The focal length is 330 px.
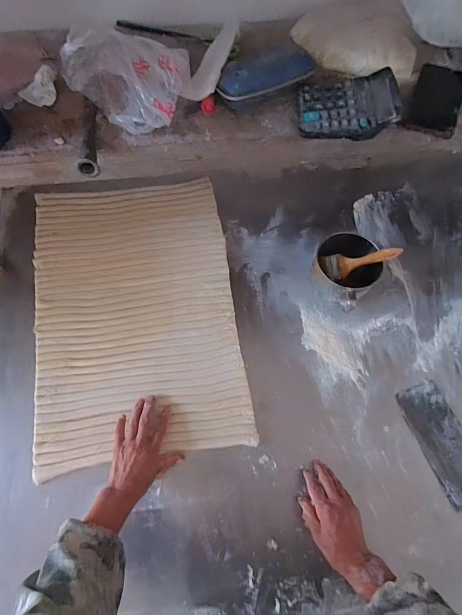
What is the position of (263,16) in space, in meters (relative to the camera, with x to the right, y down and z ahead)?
(0.071, -0.639, 0.727)

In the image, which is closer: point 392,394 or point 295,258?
point 392,394

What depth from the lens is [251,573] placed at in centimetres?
58.6

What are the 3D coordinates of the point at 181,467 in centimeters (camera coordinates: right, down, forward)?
(-9.6, 31.0, 64.1)

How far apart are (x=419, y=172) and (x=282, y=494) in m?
0.883

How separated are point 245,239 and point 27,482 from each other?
0.702 metres

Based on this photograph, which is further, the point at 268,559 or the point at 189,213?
the point at 189,213

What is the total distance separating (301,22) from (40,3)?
1.650ft

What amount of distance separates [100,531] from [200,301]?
0.457 metres

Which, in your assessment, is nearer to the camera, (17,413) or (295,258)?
(17,413)

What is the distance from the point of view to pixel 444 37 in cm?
35.4

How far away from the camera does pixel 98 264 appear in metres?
0.814

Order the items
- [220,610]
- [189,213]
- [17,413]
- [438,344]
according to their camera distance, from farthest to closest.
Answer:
[189,213] → [438,344] → [17,413] → [220,610]

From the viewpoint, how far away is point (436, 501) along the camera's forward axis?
24.94 inches

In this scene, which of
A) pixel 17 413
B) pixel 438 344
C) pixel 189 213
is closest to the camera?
pixel 17 413

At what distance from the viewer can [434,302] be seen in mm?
781

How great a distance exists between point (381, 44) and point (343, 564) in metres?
0.854

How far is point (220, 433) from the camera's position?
65.4 centimetres

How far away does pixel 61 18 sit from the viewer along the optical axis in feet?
2.208

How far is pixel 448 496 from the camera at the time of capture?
24.95 inches

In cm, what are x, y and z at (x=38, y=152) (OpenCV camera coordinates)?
(-30.5, -24.6, 52.6)

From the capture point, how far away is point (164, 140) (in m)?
0.526

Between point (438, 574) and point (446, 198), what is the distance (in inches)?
33.77
